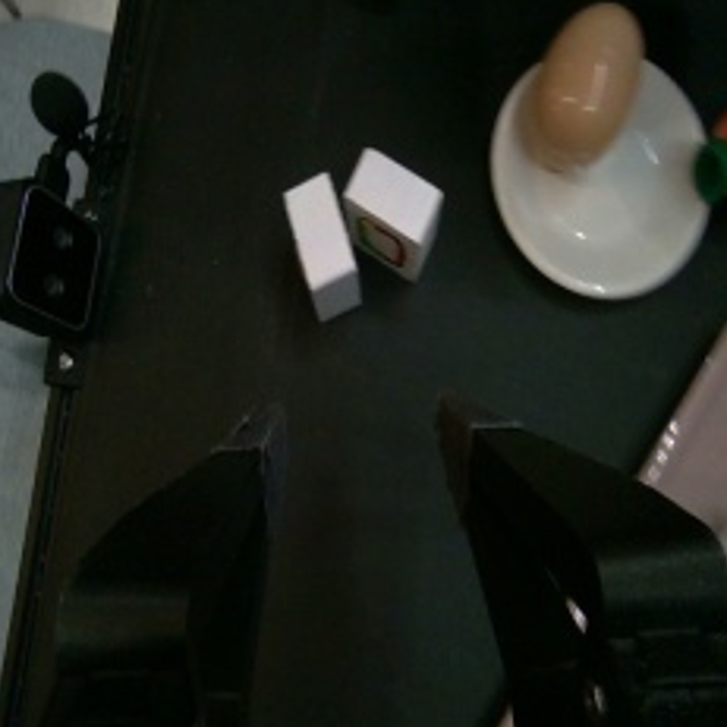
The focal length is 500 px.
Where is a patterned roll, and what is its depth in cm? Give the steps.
Location: (394, 212)
Edge pixels: (346, 187), (432, 239)
Apparent span = sqrt((432 - 346)**2 + (239 - 187)**2) = 100 px
Physical span ~ 5.3 cm
Depth = focal length * physical span / apparent span = 500 * 5.3 / 100 = 26.5 cm
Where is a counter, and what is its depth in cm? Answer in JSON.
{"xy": [309, 435], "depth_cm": 28.4}
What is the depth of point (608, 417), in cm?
26.9
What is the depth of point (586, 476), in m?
0.09
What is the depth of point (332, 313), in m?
0.29
